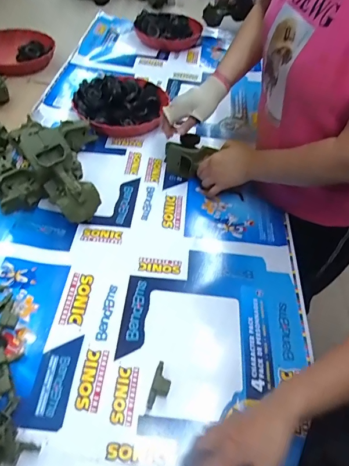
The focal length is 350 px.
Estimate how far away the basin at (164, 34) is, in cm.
119.0
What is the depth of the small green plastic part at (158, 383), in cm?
49.9
